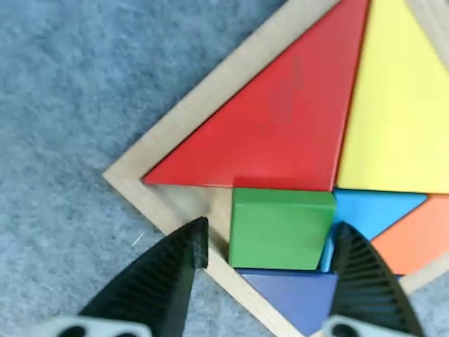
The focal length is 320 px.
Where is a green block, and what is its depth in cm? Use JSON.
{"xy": [281, 226], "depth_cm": 11.3}
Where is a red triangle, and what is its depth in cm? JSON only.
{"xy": [275, 137], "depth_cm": 10.5}
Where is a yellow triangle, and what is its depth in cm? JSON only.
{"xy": [396, 138], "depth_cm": 10.4}
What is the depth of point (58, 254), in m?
0.132
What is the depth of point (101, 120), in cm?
11.1
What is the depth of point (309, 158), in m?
0.108
